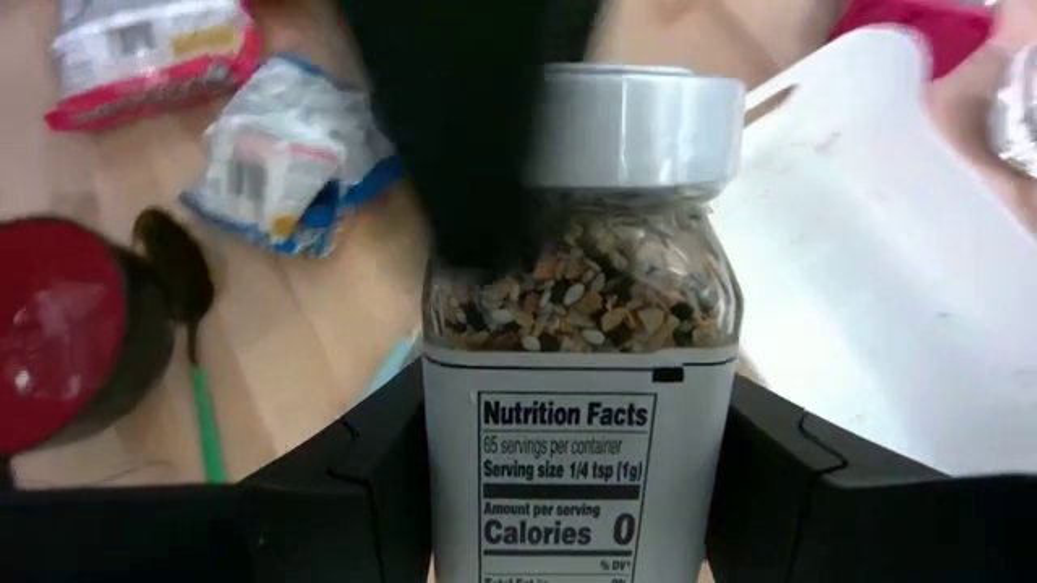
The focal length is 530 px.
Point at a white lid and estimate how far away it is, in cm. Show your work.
Pixel: (639, 122)
Opposite edges: (635, 187), (638, 67)
Span in pixels = sqrt((638 - 635)**2 + (187 - 67)**2) = 120 px
Actual span ~ 1.2 cm
Depth = focal length * actual span / span in pixels = 530 * 1.2 / 120 = 5.3 cm
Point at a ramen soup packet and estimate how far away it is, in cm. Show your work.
Pixel: (303, 161)
Opposite edges: (227, 103), (346, 215)
Span in pixels = sqrt((346 - 227)**2 + (215 - 103)**2) = 163 px
Actual span ~ 8.4 cm
Depth = focal length * actual span / span in pixels = 530 * 8.4 / 163 = 27.3 cm
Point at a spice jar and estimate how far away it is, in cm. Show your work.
Pixel: (580, 348)
Opposite edges: (425, 323), (739, 325)
Span in pixels = sqrt((739 - 425)**2 + (325 - 323)**2) = 314 px
Actual span ~ 4.0 cm
Depth = focal length * actual span / span in pixels = 530 * 4.0 / 314 = 6.8 cm
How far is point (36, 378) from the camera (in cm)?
26.5
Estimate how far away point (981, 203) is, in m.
0.27
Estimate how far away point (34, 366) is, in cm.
26.7
